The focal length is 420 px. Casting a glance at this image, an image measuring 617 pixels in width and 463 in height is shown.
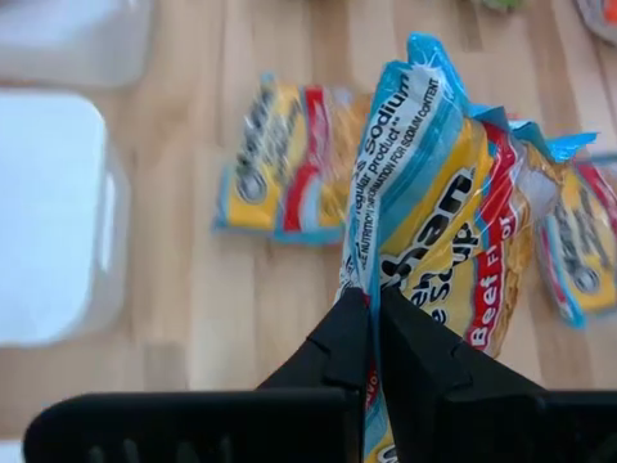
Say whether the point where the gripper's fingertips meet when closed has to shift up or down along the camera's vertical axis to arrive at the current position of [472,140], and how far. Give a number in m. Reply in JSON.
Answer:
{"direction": "up", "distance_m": 0.045}

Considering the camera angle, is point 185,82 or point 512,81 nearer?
point 185,82

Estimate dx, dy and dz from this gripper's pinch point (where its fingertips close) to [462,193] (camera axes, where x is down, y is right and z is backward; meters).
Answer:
(-0.031, 0.026, -0.005)

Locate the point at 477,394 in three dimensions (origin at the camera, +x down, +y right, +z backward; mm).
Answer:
(22, 23, -56)

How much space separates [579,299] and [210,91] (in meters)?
0.339

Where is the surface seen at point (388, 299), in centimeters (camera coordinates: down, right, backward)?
(1.6, 1.9, -9.6)

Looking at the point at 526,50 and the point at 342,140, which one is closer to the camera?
the point at 342,140

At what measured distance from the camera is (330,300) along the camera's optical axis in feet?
1.027

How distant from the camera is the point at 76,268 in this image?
8.83 inches

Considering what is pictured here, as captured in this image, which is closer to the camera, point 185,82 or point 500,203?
point 500,203

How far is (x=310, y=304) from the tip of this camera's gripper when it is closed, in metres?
0.206

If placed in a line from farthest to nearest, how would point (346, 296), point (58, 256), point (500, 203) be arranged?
point (58, 256) > point (500, 203) > point (346, 296)

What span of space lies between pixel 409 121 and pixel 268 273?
0.222 m

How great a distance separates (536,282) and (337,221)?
18.2 cm

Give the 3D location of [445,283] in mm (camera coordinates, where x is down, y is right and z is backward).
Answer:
(15, 40, -120)

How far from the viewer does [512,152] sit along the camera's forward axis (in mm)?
121

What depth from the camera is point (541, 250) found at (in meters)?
0.328

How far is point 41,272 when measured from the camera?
22.2 centimetres

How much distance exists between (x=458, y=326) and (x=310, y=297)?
0.639 ft

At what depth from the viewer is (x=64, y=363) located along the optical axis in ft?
0.927

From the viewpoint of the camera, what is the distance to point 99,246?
0.772ft

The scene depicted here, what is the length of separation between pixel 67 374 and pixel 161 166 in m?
0.159

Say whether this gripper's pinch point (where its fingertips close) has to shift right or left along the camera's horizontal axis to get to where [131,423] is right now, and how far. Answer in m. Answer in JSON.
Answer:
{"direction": "left", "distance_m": 0.032}

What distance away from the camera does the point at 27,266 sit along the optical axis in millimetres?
222

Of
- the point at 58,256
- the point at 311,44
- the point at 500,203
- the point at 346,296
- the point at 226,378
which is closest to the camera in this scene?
the point at 346,296

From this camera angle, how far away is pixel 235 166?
299 mm

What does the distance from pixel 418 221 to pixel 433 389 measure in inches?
2.31
